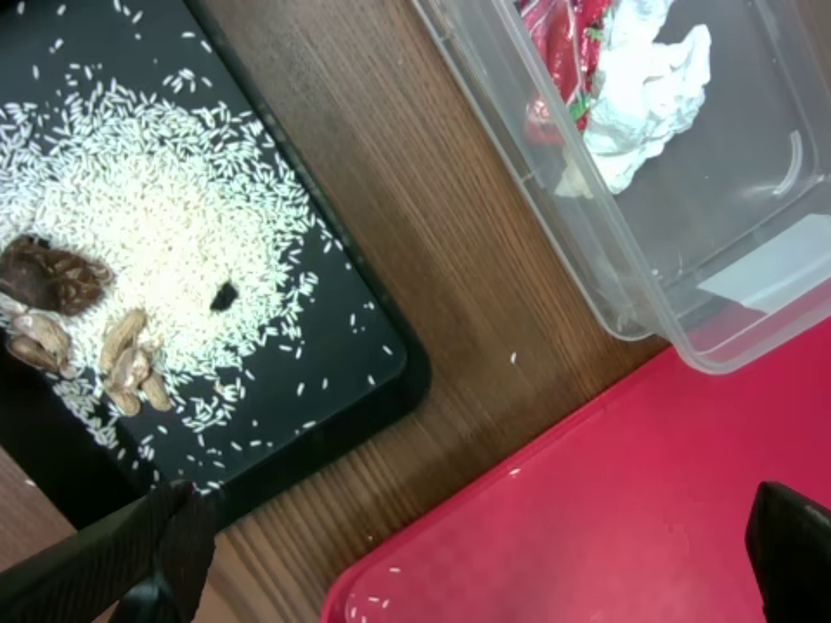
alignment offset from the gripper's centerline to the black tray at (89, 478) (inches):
left 8.1 and down 5.3
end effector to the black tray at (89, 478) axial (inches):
6.1
